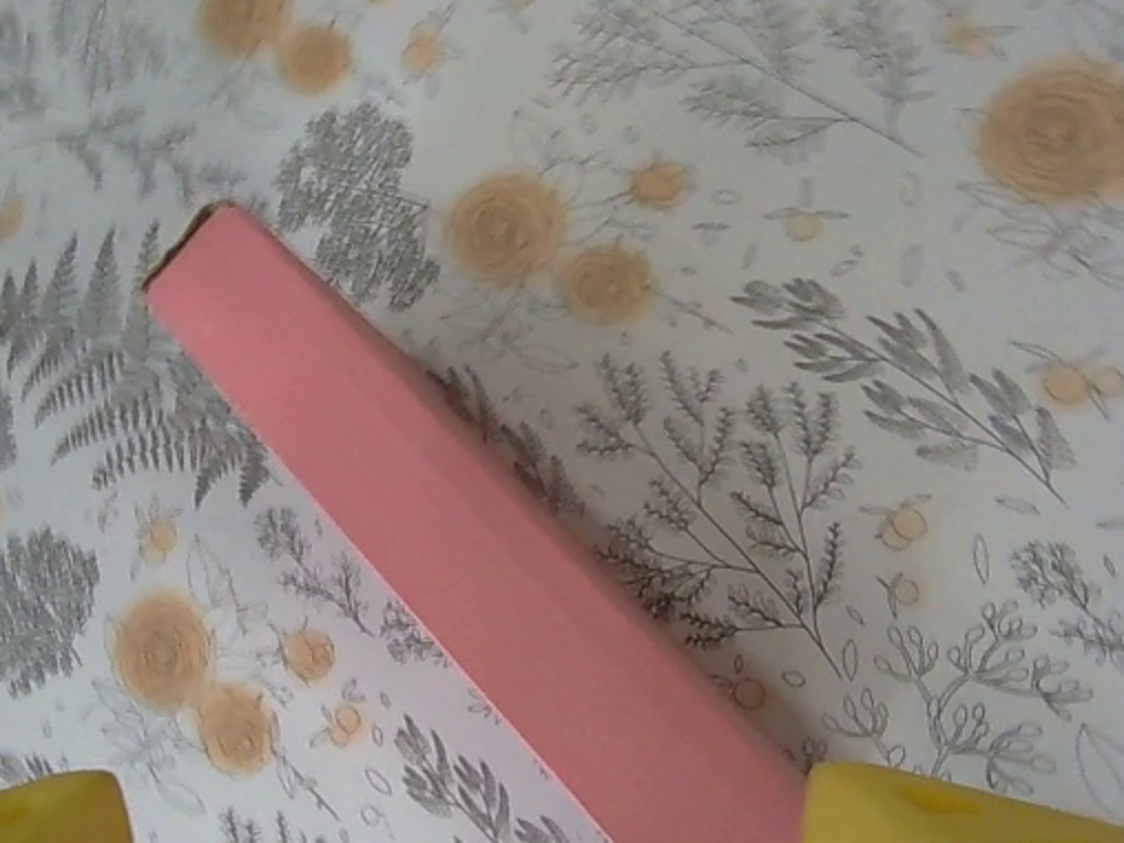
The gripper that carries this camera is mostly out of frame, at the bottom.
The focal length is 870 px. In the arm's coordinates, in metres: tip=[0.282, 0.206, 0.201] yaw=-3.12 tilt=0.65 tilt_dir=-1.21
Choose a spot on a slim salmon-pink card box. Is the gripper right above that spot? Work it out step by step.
Slim salmon-pink card box: at (682, 784)
Spot straight below the gripper: (546, 739)
Gap right in the image ≈ 0.022 m
Gap up in the image ≈ -0.007 m
Image right, in the arm's axes = (cos(yaw), sin(yaw)) = (cos(-3.12), sin(-3.12)) = (-1.000, -0.022)
Image up, in the arm's axes = (-sin(yaw), cos(yaw)) = (0.022, -1.000)
Move = gap right × image right + gap up × image up = 0.022 × (-1.000, -0.022) + (-0.007) × (0.022, -1.000) = (-0.022, 0.007) m
Target = tip + move = (0.282, 0.206) + (-0.022, 0.007) = (0.260, 0.213) m
Distance to move = √((-0.022)² + 0.007²) = 0.023 m
Lined up (within 0.02 m)? 0.023 ≥ 0.02, so no
